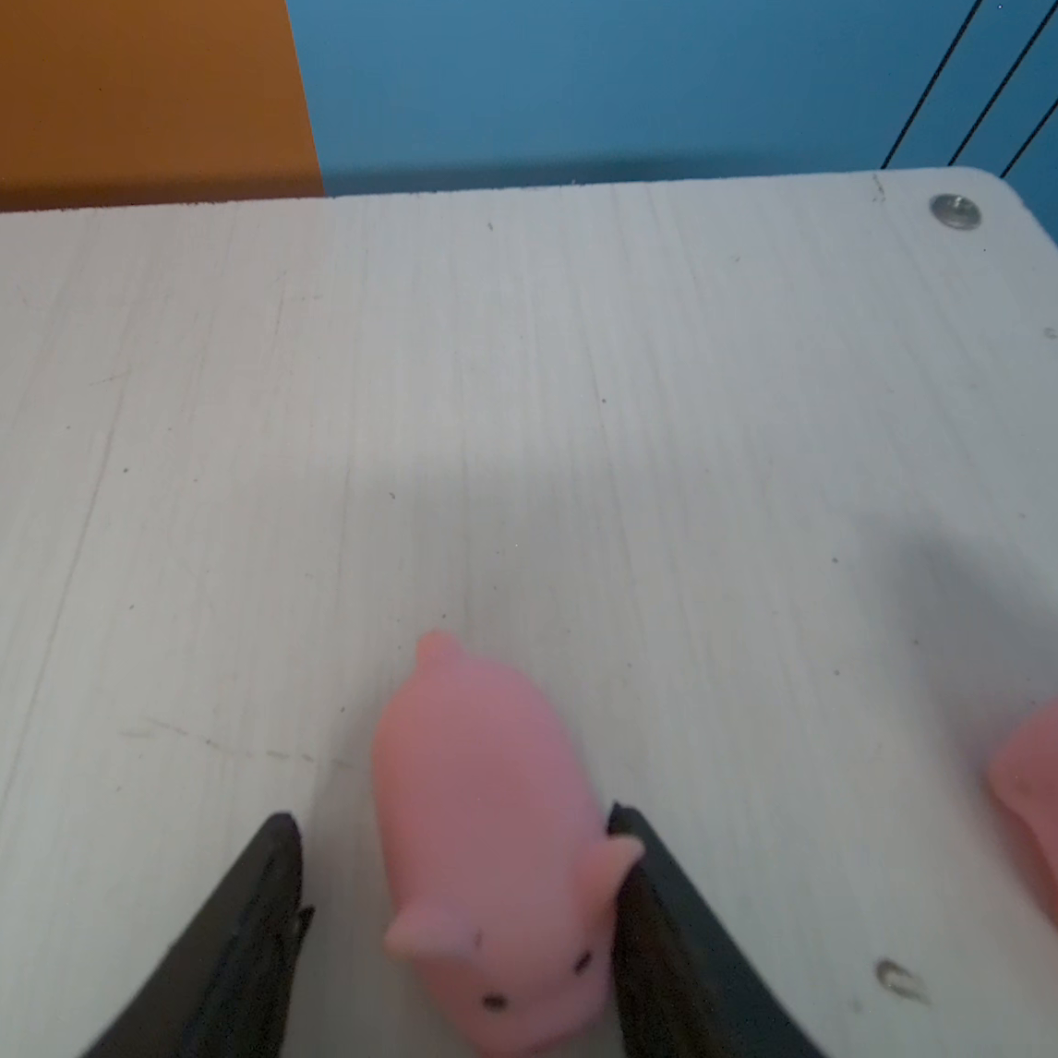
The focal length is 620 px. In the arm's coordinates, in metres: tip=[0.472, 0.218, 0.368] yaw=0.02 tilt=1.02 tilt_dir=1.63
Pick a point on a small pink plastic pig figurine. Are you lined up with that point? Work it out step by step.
Small pink plastic pig figurine: at (504, 860)
Where the gripper would land if lowered vertically: (443, 842)
Gap right in the image ≈ 0.009 m
Gap up in the image ≈ -0.003 m
Image right, in the arm's axes = (cos(yaw), sin(yaw)) = (cos(0.02), sin(0.02)) = (1.000, 0.020)
Image up, in the arm's axes = (-sin(yaw), cos(yaw)) = (-0.020, 1.000)
Move = gap right × image right + gap up × image up = 0.009 × (1.000, 0.020) + (-0.003) × (-0.020, 1.000) = (0.009, -0.003) m
Target = tip + move = (0.472, 0.218) + (0.009, -0.003) = (0.481, 0.215) m
Distance to move = √(0.009² + (-0.003)²) = 0.009 m
Lined up (within 0.02 m)? 0.009 < 0.02, so yes
